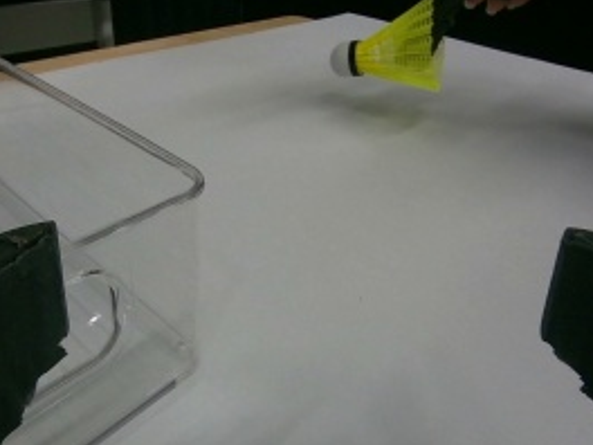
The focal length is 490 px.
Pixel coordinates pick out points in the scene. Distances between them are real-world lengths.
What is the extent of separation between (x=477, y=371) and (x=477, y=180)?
163mm

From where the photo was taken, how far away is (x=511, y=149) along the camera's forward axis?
1.218 ft

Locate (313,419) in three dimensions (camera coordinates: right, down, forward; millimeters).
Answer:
(6, 68, 168)

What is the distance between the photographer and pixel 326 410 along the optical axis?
0.17 m

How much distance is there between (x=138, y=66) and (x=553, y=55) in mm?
542

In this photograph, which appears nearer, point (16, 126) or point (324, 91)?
point (16, 126)

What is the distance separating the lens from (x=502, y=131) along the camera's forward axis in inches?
15.70

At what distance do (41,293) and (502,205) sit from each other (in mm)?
280

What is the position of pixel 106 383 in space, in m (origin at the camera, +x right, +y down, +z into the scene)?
(-0.057, 0.048, 0.142)

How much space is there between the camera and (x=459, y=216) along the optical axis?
28.6 cm

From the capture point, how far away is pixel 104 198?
0.18 m

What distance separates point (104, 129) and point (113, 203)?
0.03 meters

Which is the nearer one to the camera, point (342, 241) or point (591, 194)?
point (342, 241)

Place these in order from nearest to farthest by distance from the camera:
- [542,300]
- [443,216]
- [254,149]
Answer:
[542,300] → [443,216] → [254,149]

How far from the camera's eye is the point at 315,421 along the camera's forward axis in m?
0.17

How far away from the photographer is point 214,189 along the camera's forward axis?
0.28 m

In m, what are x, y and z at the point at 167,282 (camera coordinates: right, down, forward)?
(-0.038, 0.017, 0.140)

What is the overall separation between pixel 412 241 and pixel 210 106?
0.658 feet

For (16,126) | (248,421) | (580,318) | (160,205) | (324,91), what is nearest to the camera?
(580,318)

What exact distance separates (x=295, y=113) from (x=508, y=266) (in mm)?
200

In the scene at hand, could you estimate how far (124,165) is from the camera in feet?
0.53

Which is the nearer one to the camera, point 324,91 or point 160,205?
point 160,205

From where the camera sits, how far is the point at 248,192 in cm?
28.1
